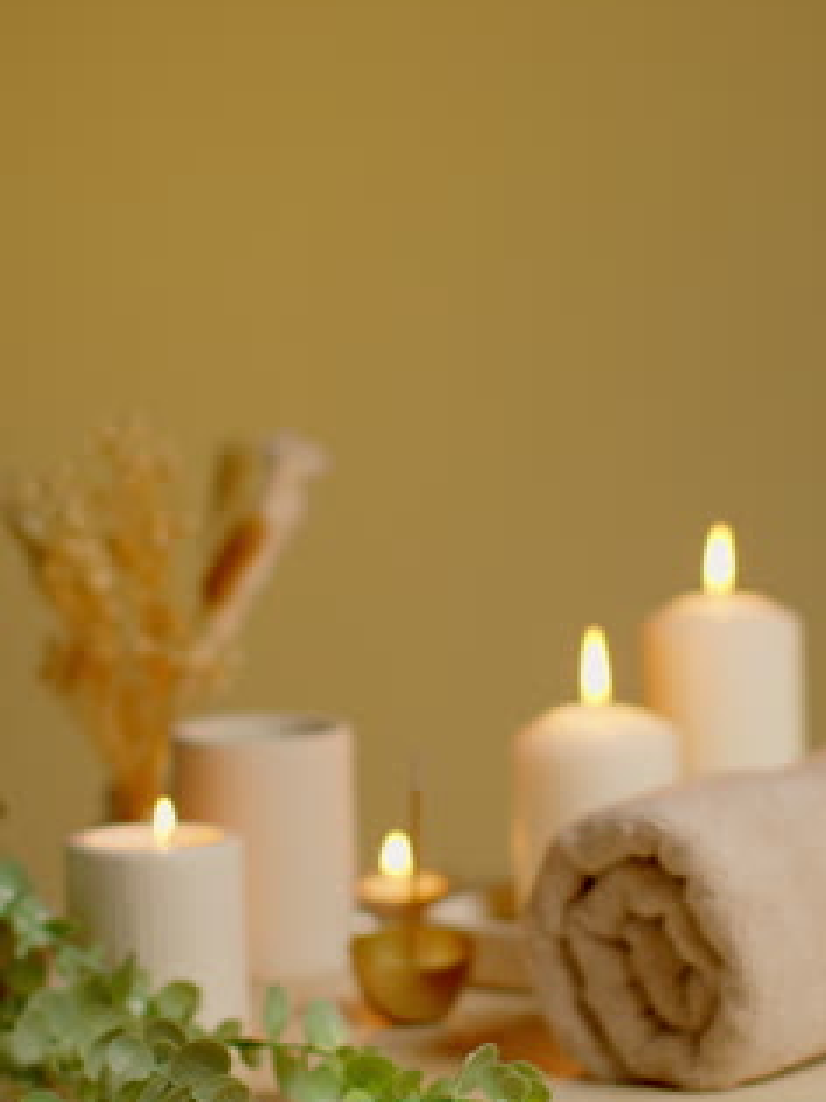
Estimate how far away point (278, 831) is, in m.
1.601
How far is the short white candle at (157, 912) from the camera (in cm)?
146.0
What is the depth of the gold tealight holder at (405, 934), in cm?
152.3
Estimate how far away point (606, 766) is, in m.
1.571
